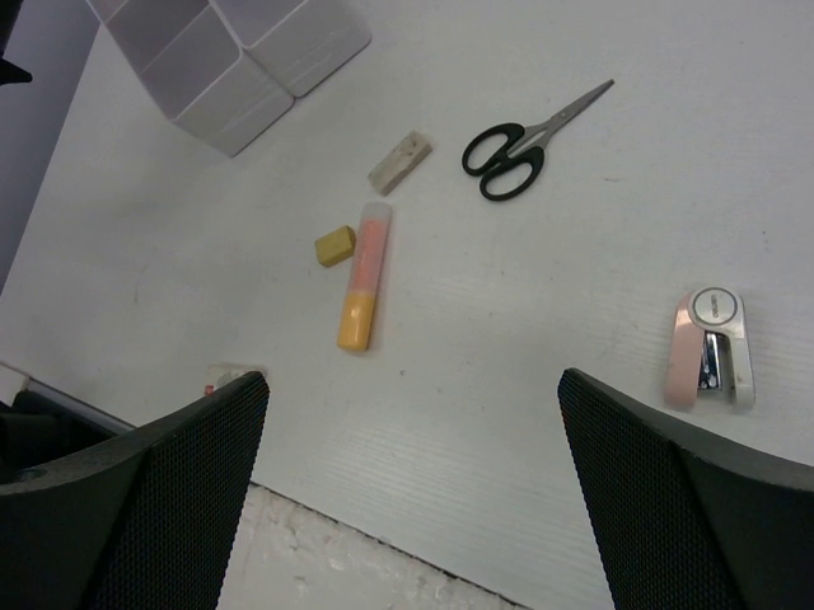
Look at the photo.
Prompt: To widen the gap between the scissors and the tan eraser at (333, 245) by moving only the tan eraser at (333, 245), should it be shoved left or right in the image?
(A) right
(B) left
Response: (B) left

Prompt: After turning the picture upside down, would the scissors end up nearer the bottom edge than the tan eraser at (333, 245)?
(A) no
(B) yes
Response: (B) yes

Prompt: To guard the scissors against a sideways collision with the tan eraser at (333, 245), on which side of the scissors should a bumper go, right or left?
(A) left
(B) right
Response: (A) left

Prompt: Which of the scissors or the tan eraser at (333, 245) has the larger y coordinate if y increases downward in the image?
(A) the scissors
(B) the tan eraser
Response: (B) the tan eraser

